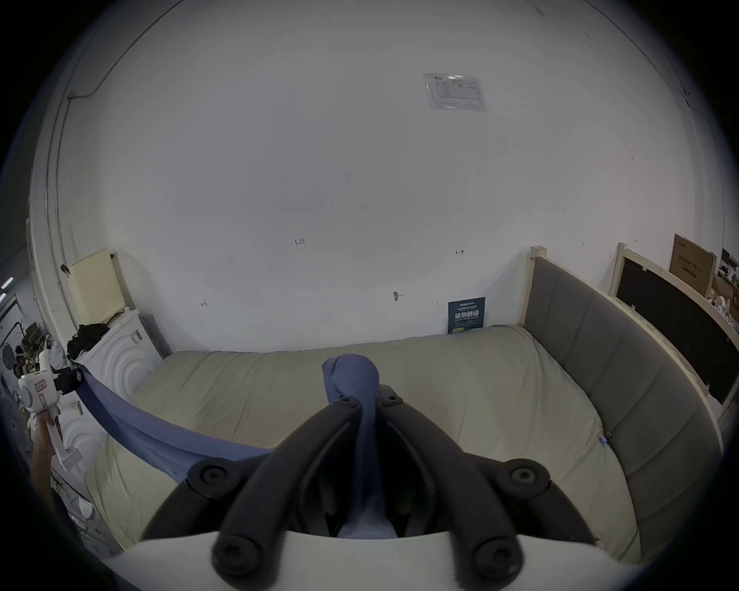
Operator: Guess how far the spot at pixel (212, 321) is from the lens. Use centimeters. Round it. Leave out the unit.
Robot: 99
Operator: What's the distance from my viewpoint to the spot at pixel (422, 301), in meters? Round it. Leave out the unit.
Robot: 0.91
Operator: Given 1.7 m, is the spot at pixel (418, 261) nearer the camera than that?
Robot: Yes
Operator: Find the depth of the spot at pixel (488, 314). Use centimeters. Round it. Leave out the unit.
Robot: 93
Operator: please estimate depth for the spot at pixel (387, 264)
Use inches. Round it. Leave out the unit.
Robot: 33
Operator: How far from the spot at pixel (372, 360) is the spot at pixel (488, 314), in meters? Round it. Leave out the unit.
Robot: 0.58
